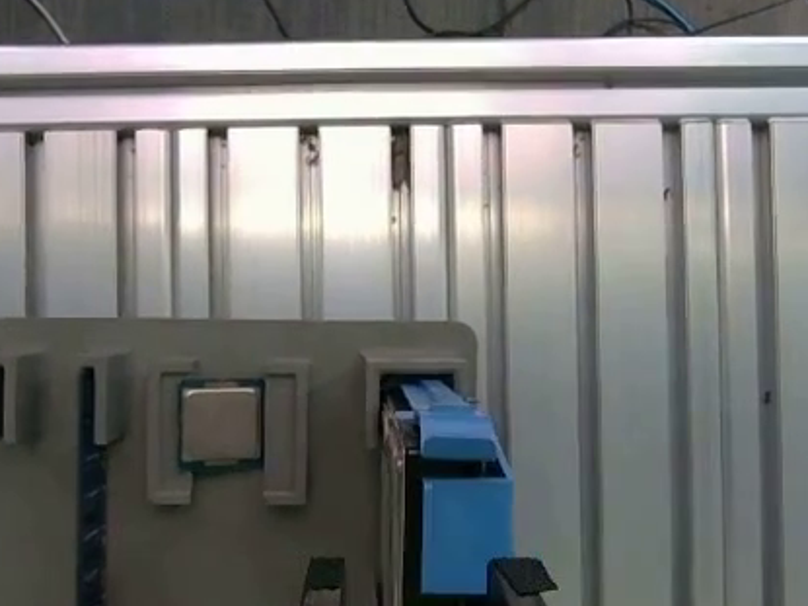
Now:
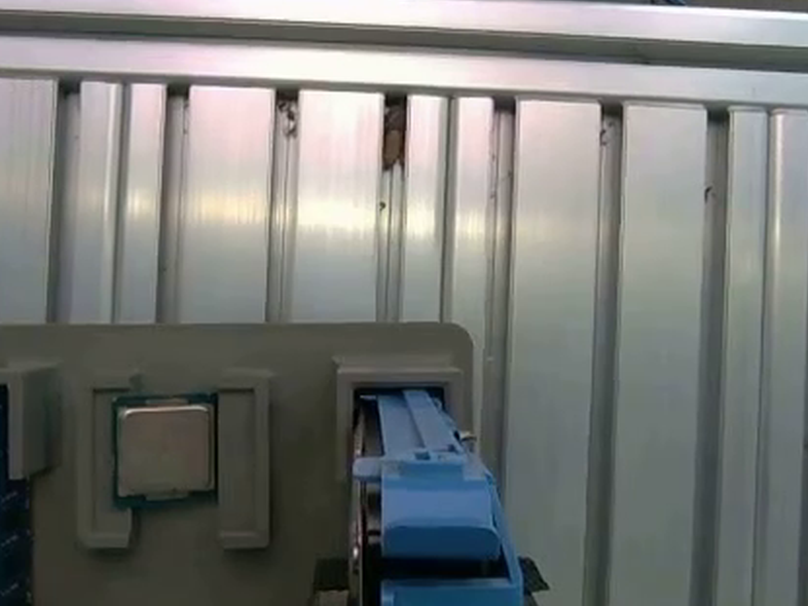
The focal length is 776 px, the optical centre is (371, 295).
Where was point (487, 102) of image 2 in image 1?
[477, 127]
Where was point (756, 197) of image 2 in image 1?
[707, 194]
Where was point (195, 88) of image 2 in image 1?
[232, 130]
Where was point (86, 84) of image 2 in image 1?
[140, 132]
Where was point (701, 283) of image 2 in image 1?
[665, 269]
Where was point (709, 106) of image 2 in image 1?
[663, 120]
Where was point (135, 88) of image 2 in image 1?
[181, 133]
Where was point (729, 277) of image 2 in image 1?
[688, 263]
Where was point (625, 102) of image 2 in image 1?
[593, 120]
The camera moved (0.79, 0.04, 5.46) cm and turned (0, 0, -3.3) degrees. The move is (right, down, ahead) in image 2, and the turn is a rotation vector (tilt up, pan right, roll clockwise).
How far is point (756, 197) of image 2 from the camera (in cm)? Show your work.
Same point in image 1: (707, 194)
Lens distortion: small
Corrected for the turn = (707, 194) rotated by (0, 0, 3.3) degrees = (712, 214)
Disparity in x = 712 − 756 = -44 px
Pixels from centre = 712 − 371 = 341 px
Depth = (focal length × move right − pixels from centre × move ahead) / disparity = (776 × 0.79 − 341 × 5.46) / (-44) = (613.04 − 1861.86) / (-44) = -1248.82 / (-44) = 28.4 cm
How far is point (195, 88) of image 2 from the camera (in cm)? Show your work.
Same point in image 1: (232, 130)
Lens distortion: small
Corrected for the turn = (232, 130) rotated by (0, 0, 3.3) degrees = (242, 122)
Disparity in x = 242 − 195 = 47 px
Pixels from centre = 242 − 371 = -129 px
Depth = (focal length × move right − pixels from centre × move ahead) / disparity = (776 × 0.79 − (-129) × 5.46) / 47 = (613.04 − (-704.34)) / 47 = 1317.38 / 47 = 28.0 cm
